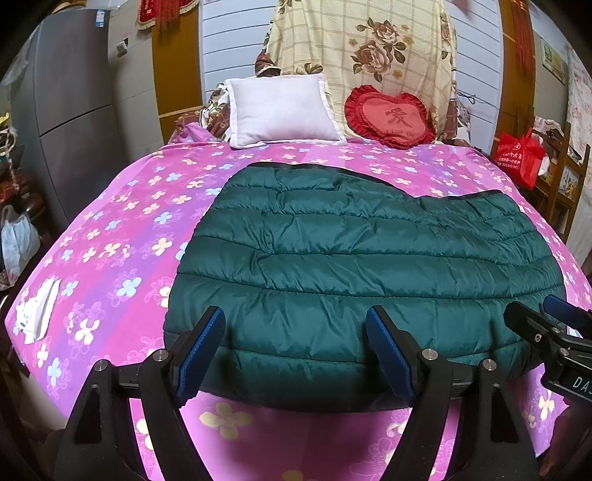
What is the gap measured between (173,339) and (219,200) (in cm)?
15.2

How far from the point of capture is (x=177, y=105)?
1.01 m

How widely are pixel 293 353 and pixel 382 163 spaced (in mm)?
599

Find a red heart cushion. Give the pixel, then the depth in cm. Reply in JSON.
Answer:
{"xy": [389, 116], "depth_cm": 84.3}

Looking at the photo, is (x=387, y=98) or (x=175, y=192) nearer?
(x=175, y=192)

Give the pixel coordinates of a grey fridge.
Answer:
(70, 111)

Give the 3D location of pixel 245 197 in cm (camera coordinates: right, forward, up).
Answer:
(-5.2, 22.6, 5.2)

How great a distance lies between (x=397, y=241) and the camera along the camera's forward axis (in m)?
0.17

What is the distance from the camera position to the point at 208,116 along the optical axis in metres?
0.82

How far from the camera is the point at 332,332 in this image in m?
0.13

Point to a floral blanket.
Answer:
(363, 48)

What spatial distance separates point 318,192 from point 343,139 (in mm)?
675

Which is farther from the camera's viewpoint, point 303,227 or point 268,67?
point 268,67

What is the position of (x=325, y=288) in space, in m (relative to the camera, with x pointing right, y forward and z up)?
(0.020, 0.150, -0.027)

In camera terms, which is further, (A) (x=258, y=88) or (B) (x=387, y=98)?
(B) (x=387, y=98)

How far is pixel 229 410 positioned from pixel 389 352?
149 millimetres

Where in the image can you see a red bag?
(520,157)

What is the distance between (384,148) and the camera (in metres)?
0.84

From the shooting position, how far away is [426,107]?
847 millimetres

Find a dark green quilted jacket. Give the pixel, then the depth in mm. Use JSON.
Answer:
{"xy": [355, 259], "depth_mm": 163}

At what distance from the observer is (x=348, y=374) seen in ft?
0.40

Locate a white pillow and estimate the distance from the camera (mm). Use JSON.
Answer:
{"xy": [281, 109], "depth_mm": 700}

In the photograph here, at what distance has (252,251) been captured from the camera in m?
0.18
